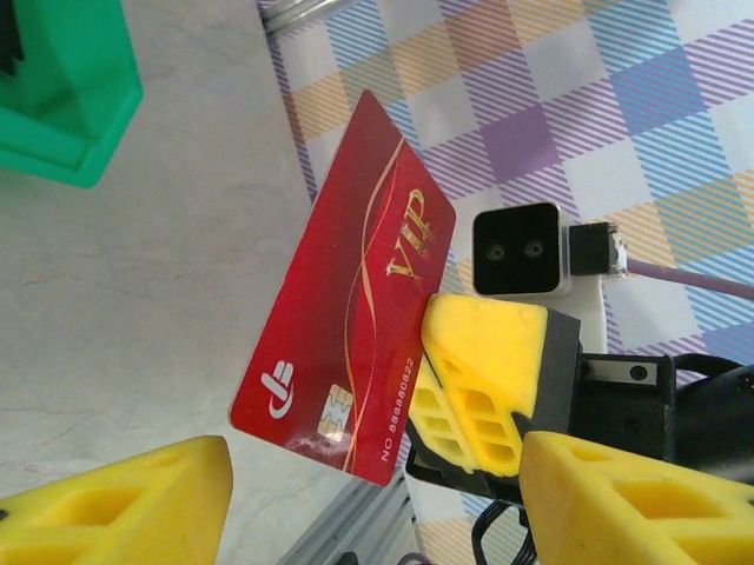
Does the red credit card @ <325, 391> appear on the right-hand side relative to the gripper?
No
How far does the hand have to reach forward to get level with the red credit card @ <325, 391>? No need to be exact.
0.01 meters
